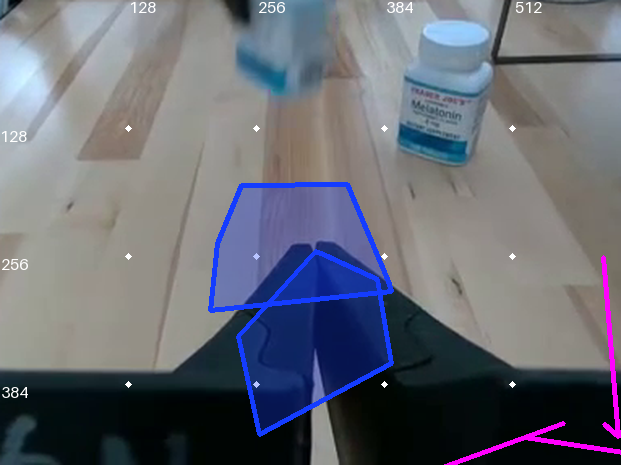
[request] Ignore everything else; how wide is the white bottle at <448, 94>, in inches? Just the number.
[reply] 2.1
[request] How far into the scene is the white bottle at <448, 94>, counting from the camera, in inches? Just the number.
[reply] 12.6
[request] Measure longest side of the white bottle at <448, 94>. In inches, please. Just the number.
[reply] 3.5
